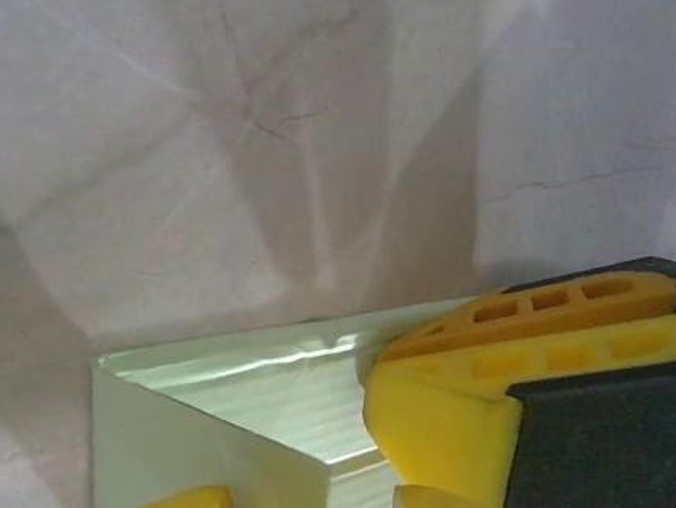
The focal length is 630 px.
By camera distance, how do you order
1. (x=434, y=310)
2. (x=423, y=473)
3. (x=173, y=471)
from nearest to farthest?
(x=173, y=471) < (x=423, y=473) < (x=434, y=310)

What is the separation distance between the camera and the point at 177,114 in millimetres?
99

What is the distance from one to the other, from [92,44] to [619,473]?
102 mm

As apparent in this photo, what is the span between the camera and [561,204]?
0.546ft

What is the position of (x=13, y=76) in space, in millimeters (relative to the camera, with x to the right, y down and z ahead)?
(-44, -24, 84)

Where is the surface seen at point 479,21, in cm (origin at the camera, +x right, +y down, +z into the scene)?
(2.9, -4.7, 13.1)

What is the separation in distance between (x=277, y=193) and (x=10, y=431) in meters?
0.059

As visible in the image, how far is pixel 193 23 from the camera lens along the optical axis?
3.79 inches

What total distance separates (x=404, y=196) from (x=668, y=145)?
10.3 cm

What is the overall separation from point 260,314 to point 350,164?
0.110 feet

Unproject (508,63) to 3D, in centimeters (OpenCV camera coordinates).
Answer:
(3.7, -4.1, 14.0)

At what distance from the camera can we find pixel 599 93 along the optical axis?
6.40 inches

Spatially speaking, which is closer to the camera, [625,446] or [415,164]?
[625,446]

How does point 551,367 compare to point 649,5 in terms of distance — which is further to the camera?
point 649,5

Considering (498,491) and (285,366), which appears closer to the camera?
(498,491)

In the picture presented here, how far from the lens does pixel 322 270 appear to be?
0.125 metres

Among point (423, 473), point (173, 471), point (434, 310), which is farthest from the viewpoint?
point (434, 310)

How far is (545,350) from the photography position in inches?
4.53

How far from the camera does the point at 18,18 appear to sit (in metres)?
0.082

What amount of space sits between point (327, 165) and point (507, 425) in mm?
55

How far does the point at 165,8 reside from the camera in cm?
9.3

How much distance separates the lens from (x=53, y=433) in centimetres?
10.0

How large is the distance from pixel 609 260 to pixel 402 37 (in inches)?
4.10
